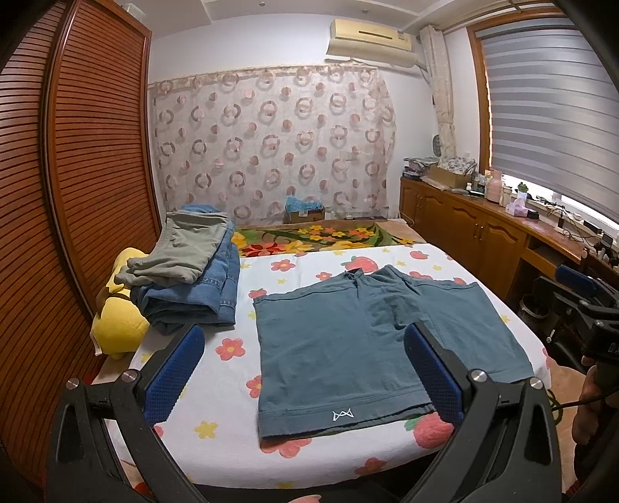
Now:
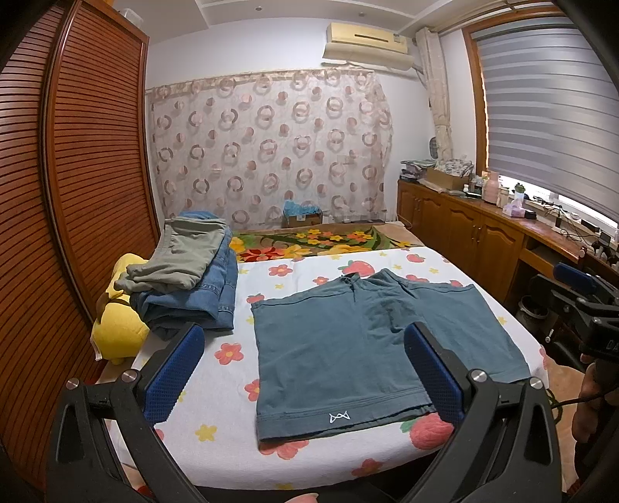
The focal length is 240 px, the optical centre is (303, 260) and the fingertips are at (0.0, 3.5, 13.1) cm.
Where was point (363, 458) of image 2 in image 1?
[366, 457]
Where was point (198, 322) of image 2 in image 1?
[199, 318]
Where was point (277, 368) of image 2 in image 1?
[280, 364]
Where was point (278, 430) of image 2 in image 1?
[280, 427]
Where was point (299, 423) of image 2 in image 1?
[302, 420]
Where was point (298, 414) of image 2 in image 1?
[300, 412]
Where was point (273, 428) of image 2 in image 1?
[275, 426]
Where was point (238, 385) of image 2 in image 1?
[240, 381]
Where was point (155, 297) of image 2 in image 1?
[156, 291]
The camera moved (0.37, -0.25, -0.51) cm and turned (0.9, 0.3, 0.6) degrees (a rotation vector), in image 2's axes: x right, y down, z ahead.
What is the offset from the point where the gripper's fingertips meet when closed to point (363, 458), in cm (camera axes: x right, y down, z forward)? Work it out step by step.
Match in image 1: (366, 457)
Lens distortion: too large to triangulate
Depth ≈ 17.6 cm
Right of the camera ≈ 6.1 cm
Down from the camera ≈ 20.1 cm
Offset = (right, down, depth) − fingertips = (6.1, 20.1, 17.6) − (0.0, 3.5, 13.1) = (6.1, 16.6, 4.5) cm
Would the fingertips close on that exact spot? no
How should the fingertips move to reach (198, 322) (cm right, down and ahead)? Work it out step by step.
Match in image 1: (199, 318)
Lens distortion: small
Without the rotation = (199, 318) rotated by (-0.9, -0.3, -0.6) degrees = (198, 323)
Shift in y = 323 − 322 = 1 px, too small to triangulate
Depth ≈ 33.8 cm
Right of the camera ≈ -16.2 cm
Down from the camera ≈ 9.6 cm
Offset = (right, down, depth) − fingertips = (-16.2, 9.6, 33.8) − (0.0, 3.5, 13.1) = (-16.2, 6.1, 20.7) cm
Would the fingertips close on that exact spot? no
